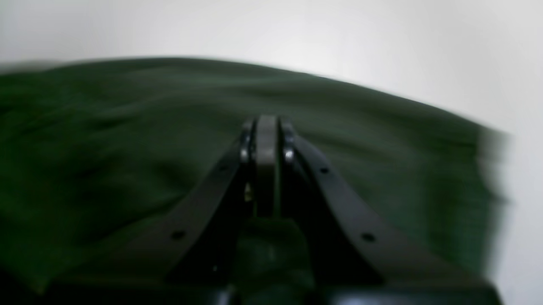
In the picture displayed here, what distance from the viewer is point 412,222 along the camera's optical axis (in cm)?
14.5

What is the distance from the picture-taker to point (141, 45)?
0.565ft

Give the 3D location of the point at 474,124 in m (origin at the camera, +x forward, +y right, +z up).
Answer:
(0.155, 0.136, 0.019)

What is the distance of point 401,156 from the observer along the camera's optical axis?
14.8 cm

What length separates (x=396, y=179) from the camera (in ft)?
0.482

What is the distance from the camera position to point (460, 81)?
0.505 feet

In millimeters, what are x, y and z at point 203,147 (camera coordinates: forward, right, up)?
(147, -43, 4)

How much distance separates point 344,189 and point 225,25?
0.150 metres

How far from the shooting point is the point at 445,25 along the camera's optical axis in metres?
0.153

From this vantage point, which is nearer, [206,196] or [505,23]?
[206,196]

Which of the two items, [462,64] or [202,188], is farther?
[462,64]

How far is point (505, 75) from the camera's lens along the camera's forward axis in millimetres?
151

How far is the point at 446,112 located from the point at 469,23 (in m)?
0.060

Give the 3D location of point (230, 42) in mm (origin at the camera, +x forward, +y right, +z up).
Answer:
(167, -30, 79)

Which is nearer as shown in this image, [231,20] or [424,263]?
[424,263]

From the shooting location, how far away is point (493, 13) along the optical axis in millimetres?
150

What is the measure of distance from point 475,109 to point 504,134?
0.025 meters

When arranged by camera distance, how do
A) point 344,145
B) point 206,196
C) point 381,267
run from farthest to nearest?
point 344,145 > point 206,196 > point 381,267

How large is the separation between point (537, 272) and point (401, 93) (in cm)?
15.6

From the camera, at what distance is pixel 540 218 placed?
0.504 ft

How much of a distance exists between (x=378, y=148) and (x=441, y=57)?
76 millimetres

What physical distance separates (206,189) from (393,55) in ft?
0.505

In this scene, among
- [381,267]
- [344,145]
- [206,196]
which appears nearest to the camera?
[381,267]
